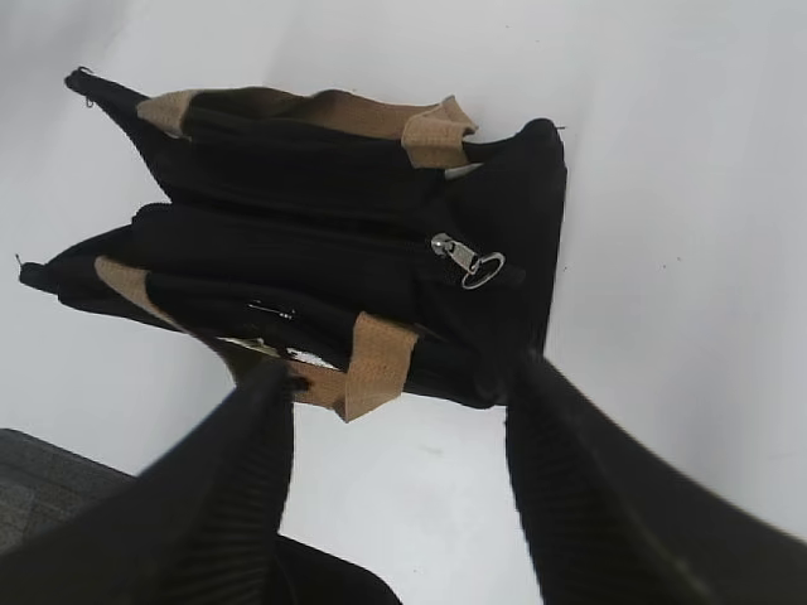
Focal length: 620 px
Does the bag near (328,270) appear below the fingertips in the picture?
No.
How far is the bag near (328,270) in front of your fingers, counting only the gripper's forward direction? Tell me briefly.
The bag near (328,270): 13.6 cm.
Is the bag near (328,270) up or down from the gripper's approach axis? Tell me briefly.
You'd move down.
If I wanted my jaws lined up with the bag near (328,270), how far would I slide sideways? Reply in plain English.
2.7 cm to the left to line up with the bag near (328,270).
